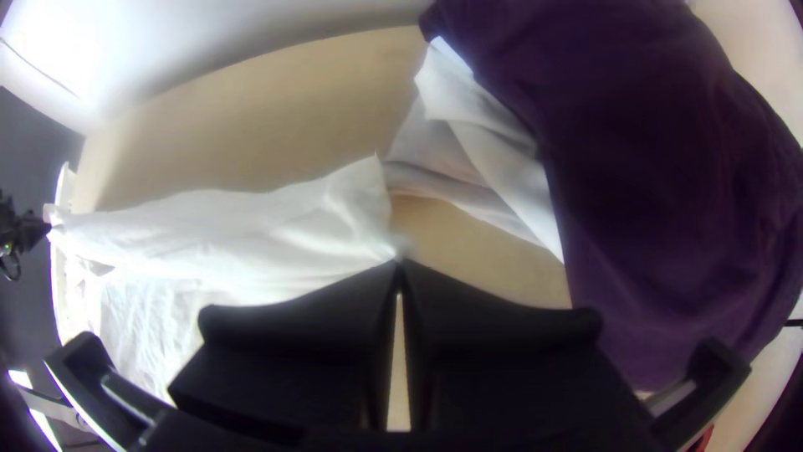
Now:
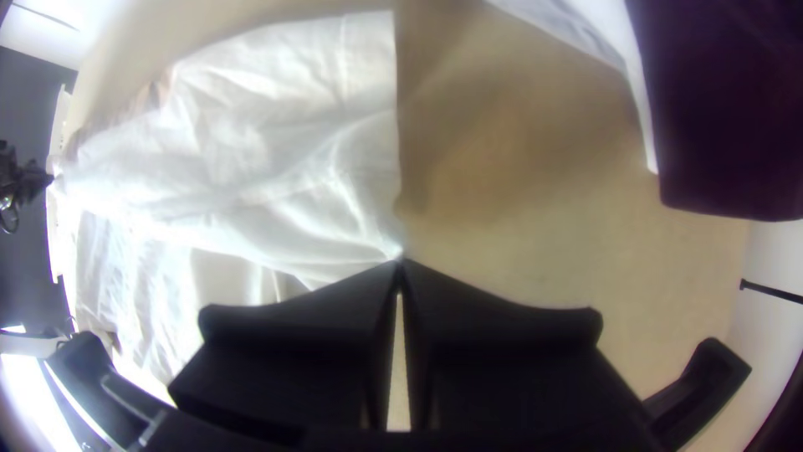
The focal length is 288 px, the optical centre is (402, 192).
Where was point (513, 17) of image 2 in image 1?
[477, 219]
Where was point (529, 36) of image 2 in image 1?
[489, 237]
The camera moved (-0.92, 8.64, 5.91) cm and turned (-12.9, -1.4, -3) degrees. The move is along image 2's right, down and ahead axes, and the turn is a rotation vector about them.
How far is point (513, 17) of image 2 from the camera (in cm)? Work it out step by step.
Match in image 1: (477, 219)
Lens distortion: too large to triangulate
Depth ≈ 14.7 cm
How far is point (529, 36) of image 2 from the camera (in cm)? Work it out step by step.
Match in image 1: (489, 237)
Lens distortion: too large to triangulate
Depth ≈ 14.5 cm
